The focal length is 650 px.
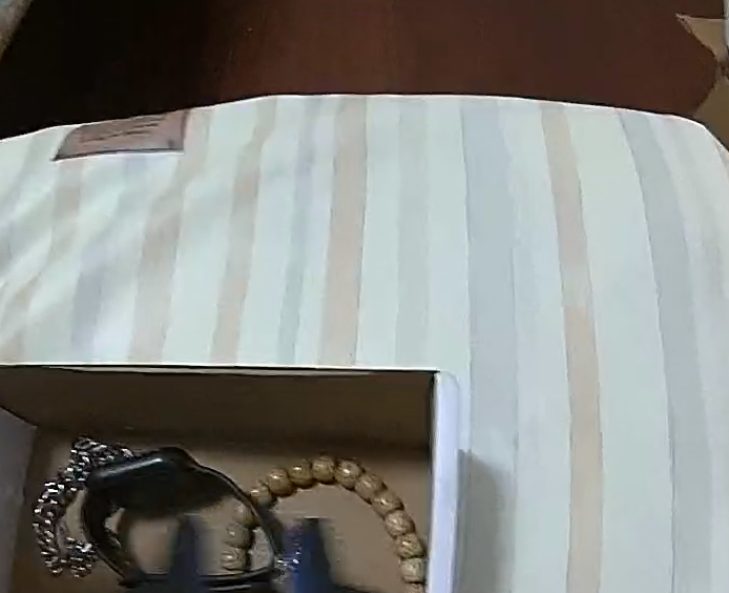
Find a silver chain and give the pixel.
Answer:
(58, 522)

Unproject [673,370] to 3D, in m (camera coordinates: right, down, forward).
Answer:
(0.121, 0.025, 0.229)

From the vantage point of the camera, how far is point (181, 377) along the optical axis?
18.4 centimetres

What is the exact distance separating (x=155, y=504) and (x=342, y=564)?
7.3 centimetres

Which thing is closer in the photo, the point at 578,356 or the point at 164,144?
the point at 578,356

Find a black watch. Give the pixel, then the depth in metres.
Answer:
(147, 490), 0.211 metres

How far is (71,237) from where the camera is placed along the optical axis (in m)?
0.292

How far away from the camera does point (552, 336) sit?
243 mm

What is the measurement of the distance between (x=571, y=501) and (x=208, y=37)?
1.050 metres

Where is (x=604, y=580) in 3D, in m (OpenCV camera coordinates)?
(0.088, 0.095, 0.200)

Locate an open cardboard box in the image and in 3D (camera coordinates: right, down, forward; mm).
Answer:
(446, 501), at (21, 49, 152)

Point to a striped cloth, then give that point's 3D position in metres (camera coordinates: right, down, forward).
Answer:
(567, 290), at (0.082, -0.004, 0.251)

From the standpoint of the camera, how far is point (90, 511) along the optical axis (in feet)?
0.671

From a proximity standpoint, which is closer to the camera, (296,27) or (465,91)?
(465,91)

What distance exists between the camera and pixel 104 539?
20.6 cm

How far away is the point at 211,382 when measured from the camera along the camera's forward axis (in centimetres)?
18.4

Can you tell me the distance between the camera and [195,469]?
0.677ft

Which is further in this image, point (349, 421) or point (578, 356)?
point (578, 356)

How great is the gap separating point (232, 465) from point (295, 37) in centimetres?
94.0

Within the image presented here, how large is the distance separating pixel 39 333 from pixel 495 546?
21.3cm

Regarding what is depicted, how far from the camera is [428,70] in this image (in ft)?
3.116
